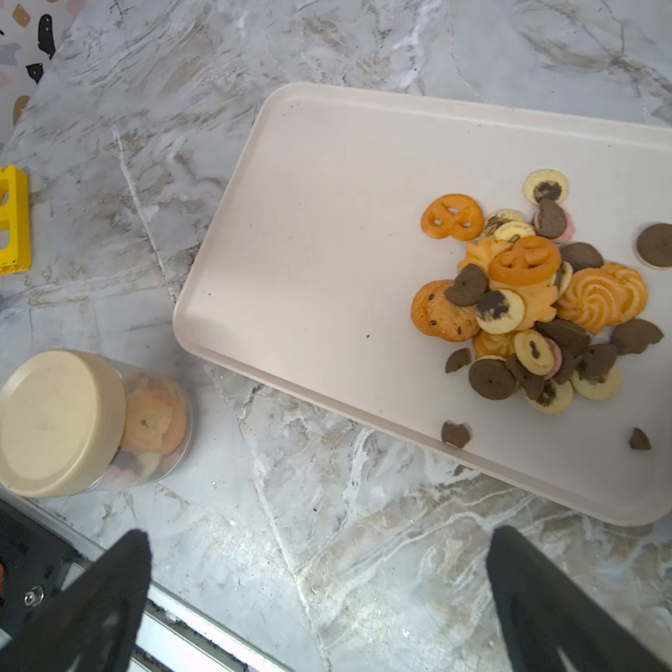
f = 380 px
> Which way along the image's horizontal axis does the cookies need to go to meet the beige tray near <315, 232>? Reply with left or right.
left
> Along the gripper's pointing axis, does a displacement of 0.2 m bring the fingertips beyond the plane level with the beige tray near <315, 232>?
no
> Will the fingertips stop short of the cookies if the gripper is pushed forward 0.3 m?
no
